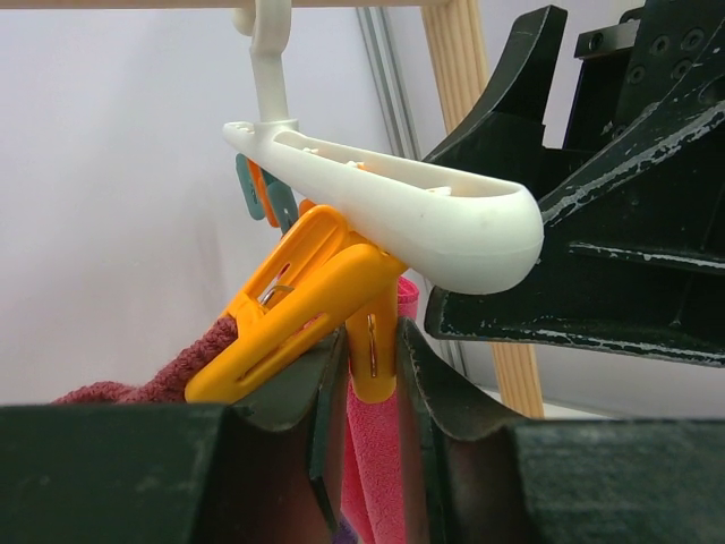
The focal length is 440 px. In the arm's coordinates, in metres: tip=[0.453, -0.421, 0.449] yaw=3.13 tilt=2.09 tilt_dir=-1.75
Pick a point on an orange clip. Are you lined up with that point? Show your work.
Orange clip: at (297, 304)
Spot straight below the gripper: (371, 329)
Offset right in the picture ≈ -0.006 m
Offset up in the picture ≈ -0.048 m, after correcting for the viewing angle (in raw pixels, the point is above the landing spot)
Picture right, in the arm's axes = (cos(yaw), sin(yaw)) = (cos(3.13), sin(3.13)) = (-1.000, 0.012)
Picture up, in the arm's axes = (-sin(yaw), cos(yaw)) = (-0.012, -1.000)
Move = offset right × picture right + offset up × picture up = -0.006 × (-1.000, 0.012) + (-0.048) × (-0.012, -1.000) = (0.007, 0.048) m
Goal = tip + move = (0.453, -0.421) + (0.007, 0.048) = (0.460, -0.373) m
Distance to move = √(0.007² + 0.048²) = 0.049 m
Lined up (within 0.02 m)? 0.049 ≥ 0.02, so no
